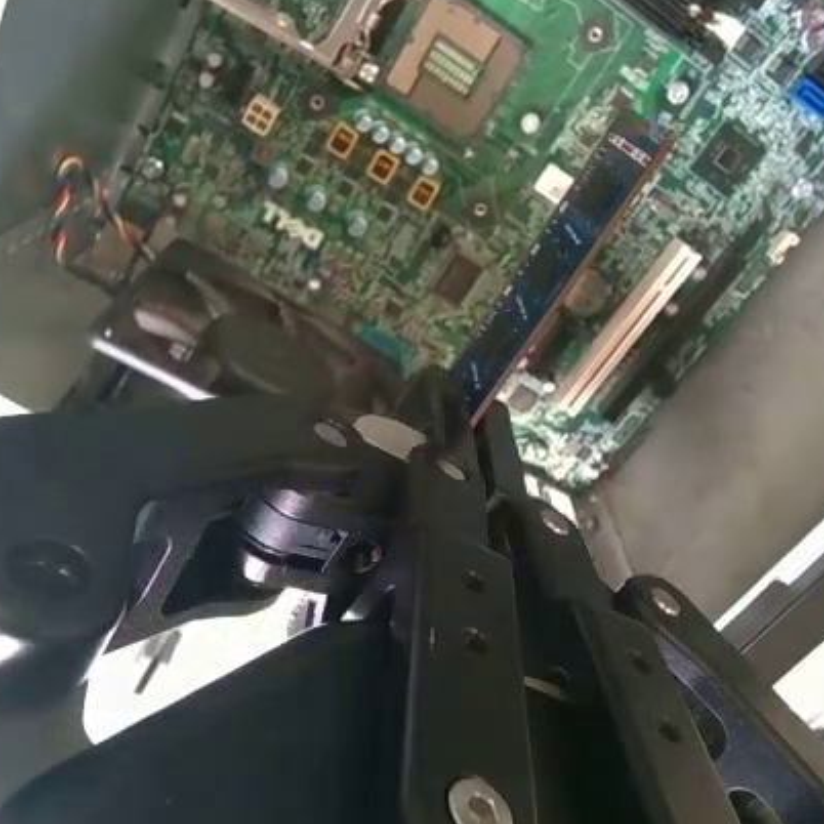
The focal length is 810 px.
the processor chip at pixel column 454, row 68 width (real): 4 centimeters
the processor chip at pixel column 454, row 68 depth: 30 centimeters
